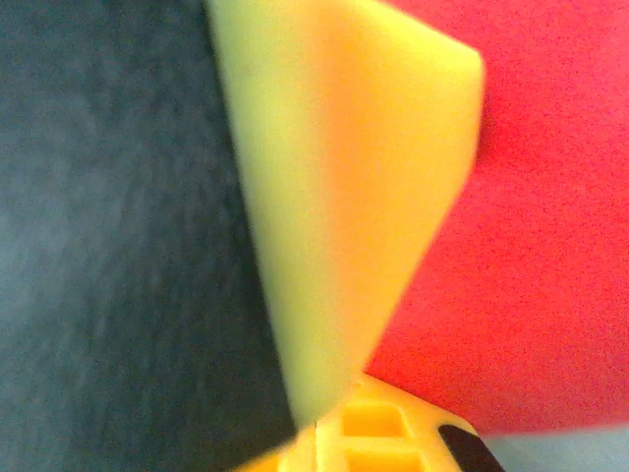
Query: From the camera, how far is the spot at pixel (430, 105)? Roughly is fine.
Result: 3 centimetres
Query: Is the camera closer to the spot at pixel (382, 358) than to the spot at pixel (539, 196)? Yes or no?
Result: no
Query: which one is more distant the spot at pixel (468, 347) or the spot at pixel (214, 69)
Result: the spot at pixel (468, 347)
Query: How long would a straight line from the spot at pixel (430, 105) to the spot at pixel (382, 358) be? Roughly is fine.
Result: 5 centimetres
